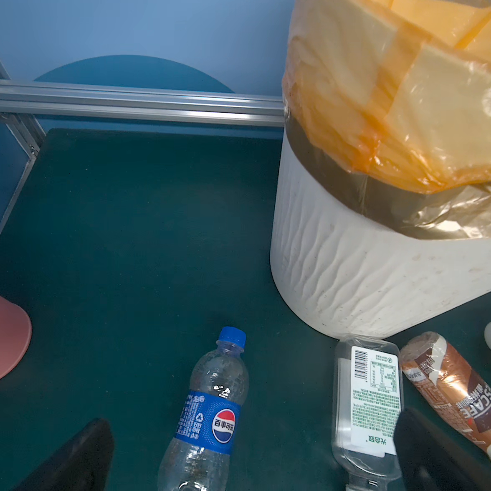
1. Report the 3D vector pointing from the gripper's fingertips to the blue-capped bottle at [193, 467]. Axes: x right, y up, z backward. Units: centimetres.
(-4.6, -11.2, -15.1)
